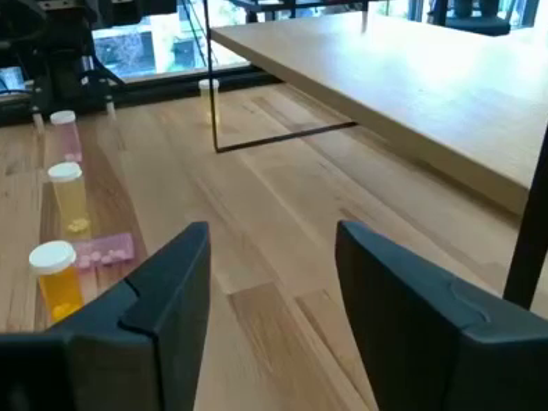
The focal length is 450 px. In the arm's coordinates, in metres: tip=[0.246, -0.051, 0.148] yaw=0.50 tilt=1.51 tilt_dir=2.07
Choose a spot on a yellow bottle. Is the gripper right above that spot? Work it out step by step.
Yellow bottle: pixel (52, 257)
Spot straight below the gripper: below the image
Offset right in the image: about -0.128 m
Offset up in the image: about 0.134 m
Image right, in the arm's axes = (cos(yaw), sin(yaw)) = (cos(0.50), sin(0.50)) = (0.878, 0.479)
Image up, in the arm's axes = (-sin(yaw), cos(yaw)) = (-0.479, 0.878)
Move = offset right * image right + offset up * image up = -0.128 * (0.878, 0.479) + 0.134 * (-0.479, 0.878) = (-0.177, 0.056) m
Goal = tip + move = (0.246, -0.051) + (-0.177, 0.056) = (0.069, 0.005) m
Distance to move = sqrt((-0.177)^2 + 0.056^2) = 0.186 m
Lined up (within 0.02 m)? 0.186 >= 0.02, so no
